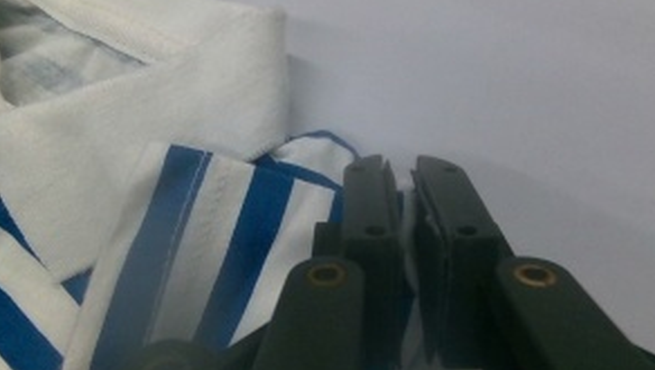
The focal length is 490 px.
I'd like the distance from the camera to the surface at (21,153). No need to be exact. ~122 mm.
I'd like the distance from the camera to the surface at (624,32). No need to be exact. ~120 mm.
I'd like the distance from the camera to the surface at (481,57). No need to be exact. ~125 mm.
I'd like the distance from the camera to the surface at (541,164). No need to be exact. ~109 mm.
